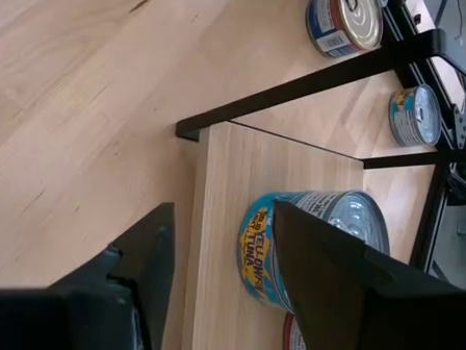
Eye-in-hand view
[request] What left-right and up-down translation of the end effector aligns it with the tin at (x=344, y=9), leaving depth alone?
A) 6 in to the right; 3 in up B) 6 in to the right; 3 in down C) 6 in to the left; 3 in down D) 6 in to the left; 3 in up
[reply] A
[request] How far forward, along the gripper's axis, is the tin at (x=344, y=9) from the tips of the jaws?
A) 4 in B) 2 in C) 11 in D) 7 in
[reply] C
